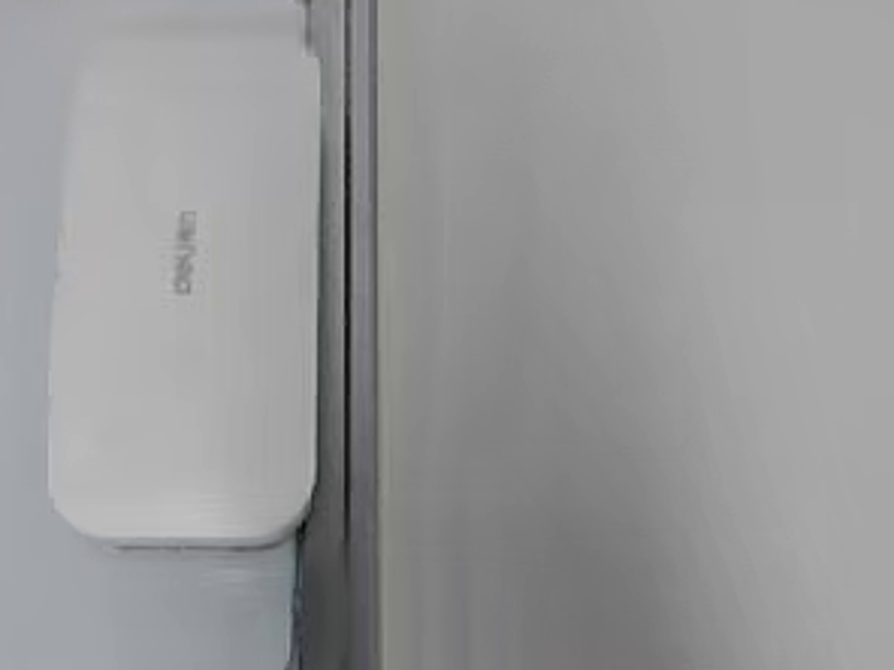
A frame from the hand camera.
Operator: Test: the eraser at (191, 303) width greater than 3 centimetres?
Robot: yes
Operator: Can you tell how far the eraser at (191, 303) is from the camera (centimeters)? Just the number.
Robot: 35.2
